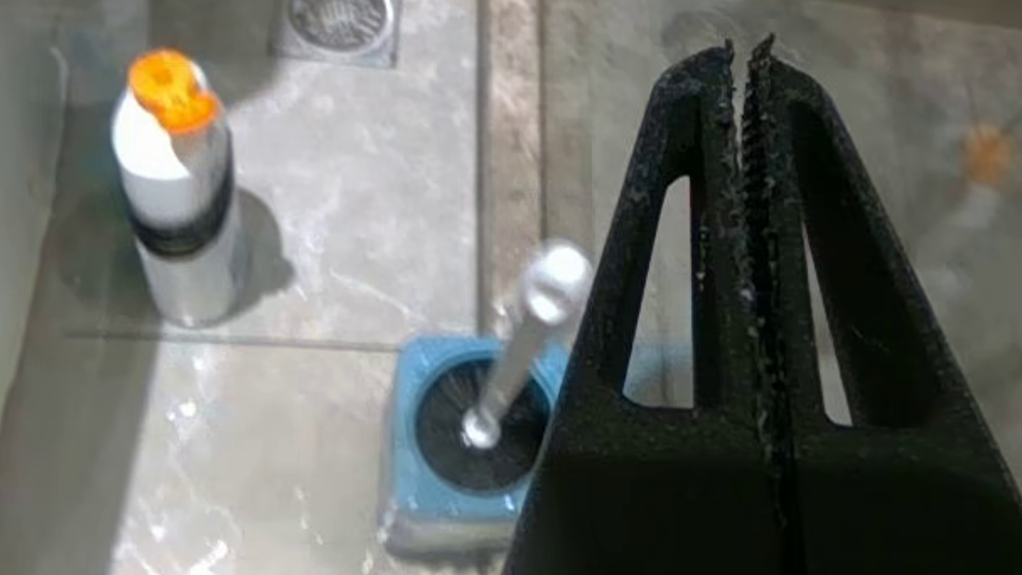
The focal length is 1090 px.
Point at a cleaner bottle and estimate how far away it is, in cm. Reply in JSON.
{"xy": [169, 117], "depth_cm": 53.6}
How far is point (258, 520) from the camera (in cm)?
70.8
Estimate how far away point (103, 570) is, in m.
0.670
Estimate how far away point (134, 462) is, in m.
0.703
